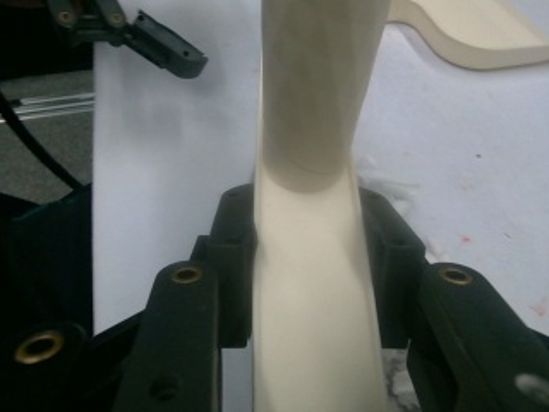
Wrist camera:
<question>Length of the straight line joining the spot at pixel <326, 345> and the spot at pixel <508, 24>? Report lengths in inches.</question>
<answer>13.6 in</answer>
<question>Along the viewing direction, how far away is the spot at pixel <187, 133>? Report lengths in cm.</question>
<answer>22.6 cm</answer>
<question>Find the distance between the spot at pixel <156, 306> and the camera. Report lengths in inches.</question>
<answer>2.5 in</answer>
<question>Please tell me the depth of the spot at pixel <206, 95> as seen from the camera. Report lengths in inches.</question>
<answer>9.7 in</answer>
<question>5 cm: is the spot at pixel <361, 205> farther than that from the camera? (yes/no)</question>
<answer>Yes</answer>
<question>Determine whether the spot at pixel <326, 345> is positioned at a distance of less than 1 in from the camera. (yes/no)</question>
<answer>No</answer>
